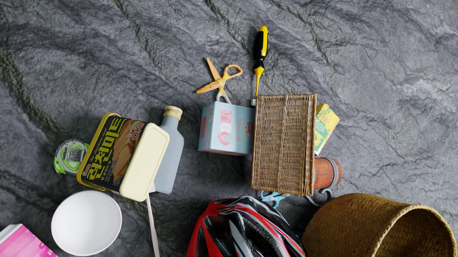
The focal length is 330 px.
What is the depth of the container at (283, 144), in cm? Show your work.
Edges: (285, 94), (281, 193)
True size: about 19.2 cm
Size in the image = sqrt((285 - 281)^2 + (193 - 94)^2) = 99 px
Depth = focal length * true size / size in the image = 330 * 19.2 / 99 = 64.0 cm
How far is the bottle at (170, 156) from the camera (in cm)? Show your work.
Edges: (174, 106), (166, 194)
True size: about 16.7 cm
Size in the image = sqrt((174 - 166)^2 + (194 - 106)^2) = 88 px
Depth = focal length * true size / size in the image = 330 * 16.7 / 88 = 62.6 cm
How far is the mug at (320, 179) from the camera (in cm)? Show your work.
Edges: (331, 158), (316, 206)
True size: about 11.3 cm
Size in the image = sqrt((331 - 316)^2 + (206 - 158)^2) = 50 px
Depth = focal length * true size / size in the image = 330 * 11.3 / 50 = 74.6 cm
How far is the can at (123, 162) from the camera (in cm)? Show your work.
Edges: (141, 121), (114, 193)
True size: about 13.0 cm
Size in the image = sqrt((141 - 114)^2 + (193 - 121)^2) = 77 px
Depth = focal length * true size / size in the image = 330 * 13.0 / 77 = 55.7 cm
